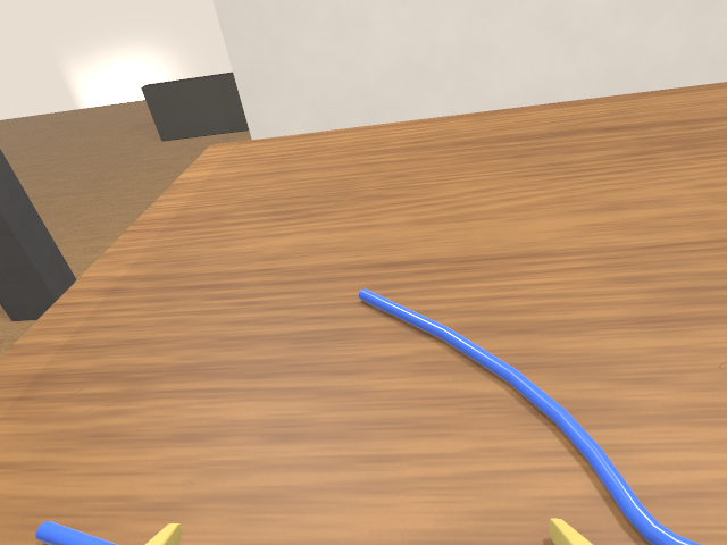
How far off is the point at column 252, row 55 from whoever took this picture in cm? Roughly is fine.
56
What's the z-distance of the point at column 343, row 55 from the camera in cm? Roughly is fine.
55
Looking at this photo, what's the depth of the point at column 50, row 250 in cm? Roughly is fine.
157
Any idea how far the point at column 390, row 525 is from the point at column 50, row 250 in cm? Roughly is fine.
178
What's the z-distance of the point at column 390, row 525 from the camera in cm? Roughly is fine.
13
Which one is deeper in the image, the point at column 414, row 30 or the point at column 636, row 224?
point at column 414, row 30
